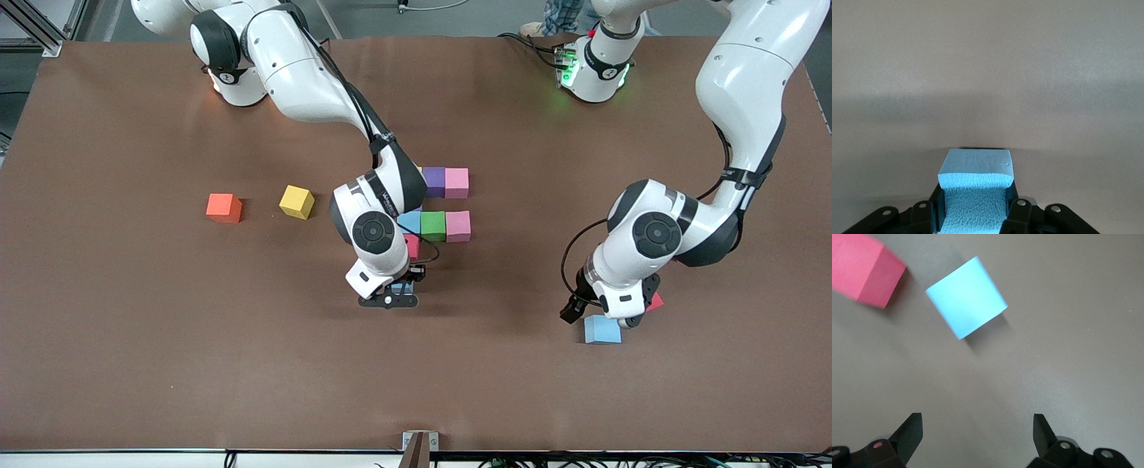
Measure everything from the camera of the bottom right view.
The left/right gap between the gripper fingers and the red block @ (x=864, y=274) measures 114mm left.
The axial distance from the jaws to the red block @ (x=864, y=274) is 33mm.
